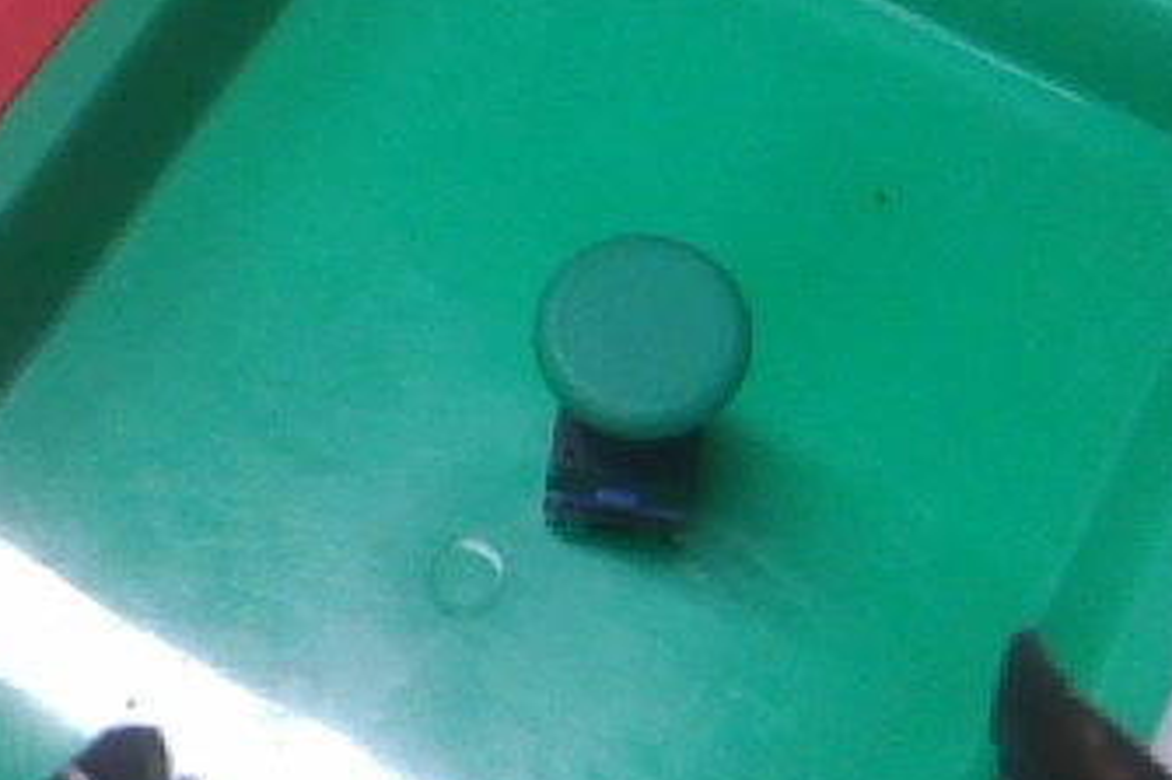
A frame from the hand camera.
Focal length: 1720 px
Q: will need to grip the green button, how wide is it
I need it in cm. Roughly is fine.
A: 4 cm
